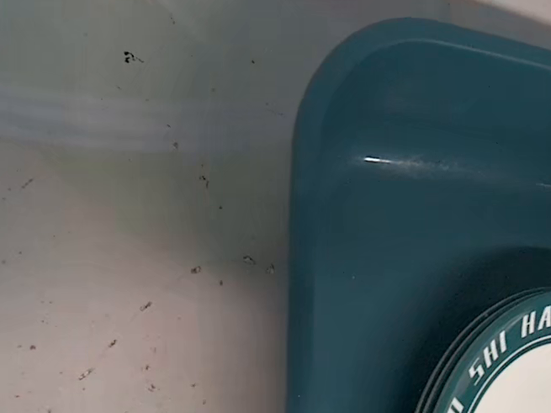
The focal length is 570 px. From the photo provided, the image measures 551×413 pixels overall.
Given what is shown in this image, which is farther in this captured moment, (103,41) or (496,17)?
(496,17)

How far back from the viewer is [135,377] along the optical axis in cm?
22.6

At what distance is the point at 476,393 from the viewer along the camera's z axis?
212 millimetres

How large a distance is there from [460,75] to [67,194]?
0.495 ft

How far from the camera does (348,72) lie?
0.650ft

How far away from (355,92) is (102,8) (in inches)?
4.11

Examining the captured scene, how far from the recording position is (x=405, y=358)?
0.246 m

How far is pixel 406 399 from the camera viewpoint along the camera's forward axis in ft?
0.792

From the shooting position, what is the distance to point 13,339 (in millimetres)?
222

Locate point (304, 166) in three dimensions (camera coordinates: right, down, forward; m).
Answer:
(0.011, -0.011, 0.189)

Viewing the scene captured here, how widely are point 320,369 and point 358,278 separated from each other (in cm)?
4.1

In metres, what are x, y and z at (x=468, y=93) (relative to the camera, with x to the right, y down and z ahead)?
(0.077, -0.041, 0.225)

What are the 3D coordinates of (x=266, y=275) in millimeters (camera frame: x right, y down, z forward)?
(-3, 29, 245)

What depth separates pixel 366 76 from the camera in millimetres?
208

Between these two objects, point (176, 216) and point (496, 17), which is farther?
point (496, 17)

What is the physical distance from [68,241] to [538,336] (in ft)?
0.624

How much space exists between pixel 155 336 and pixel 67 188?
0.193 ft

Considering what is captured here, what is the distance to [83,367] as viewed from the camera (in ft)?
0.734

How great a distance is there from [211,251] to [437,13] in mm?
161

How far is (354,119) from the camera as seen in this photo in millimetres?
236
